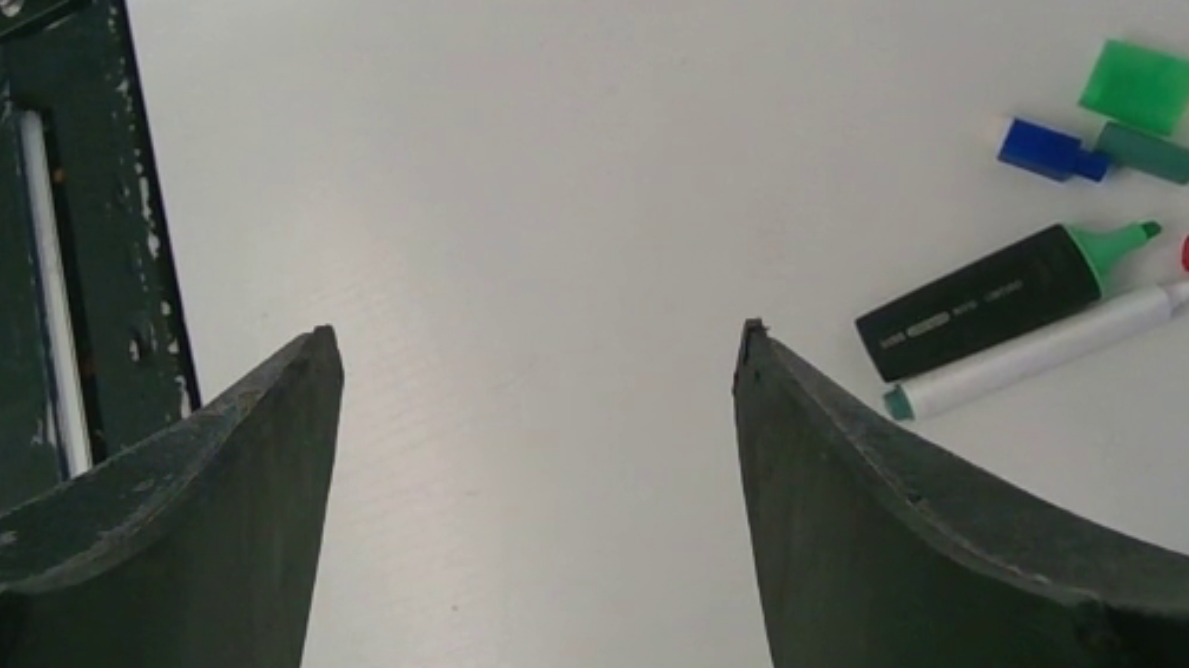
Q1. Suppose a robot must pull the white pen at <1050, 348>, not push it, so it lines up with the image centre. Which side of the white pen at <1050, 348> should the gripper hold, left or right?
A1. left

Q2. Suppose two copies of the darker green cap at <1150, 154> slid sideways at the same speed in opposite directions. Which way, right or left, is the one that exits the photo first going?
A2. right

